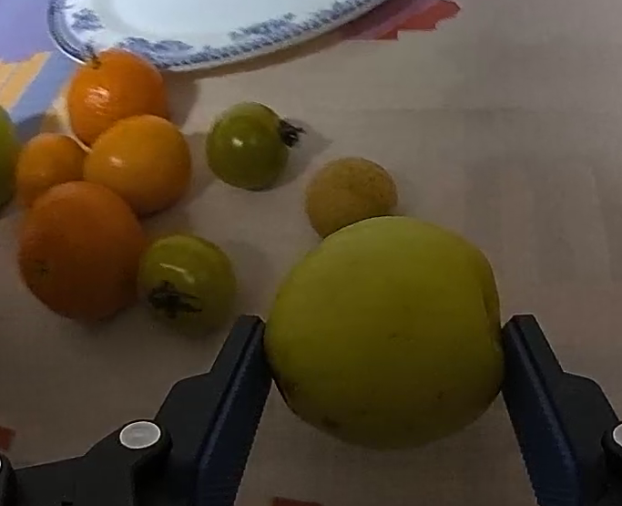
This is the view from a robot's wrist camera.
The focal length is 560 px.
Q1. Give me the depth of pixel (318, 181). In millimetres, please. Answer in JSON.
A1. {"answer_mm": 164}

Q2. Check whether pixel (56, 67) lies at a greater depth than pixel (477, 256). Answer in JSON.
A2. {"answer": true}

Q3. Say the depth of pixel (283, 196). In millimetres, please. Answer in JSON.
A3. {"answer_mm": 187}

Q4. Quick one: depth of pixel (87, 243)? In millimetres, please. Answer in JSON.
A4. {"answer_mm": 149}

Q5. For this image, determine the depth of pixel (484, 269). In millimetres, please. Answer in JSON.
A5. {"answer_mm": 103}

Q6. What is the direct line distance between pixel (283, 196) and pixel (477, 256)? In millimetres, please. Answer in JSON.
A6. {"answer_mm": 95}

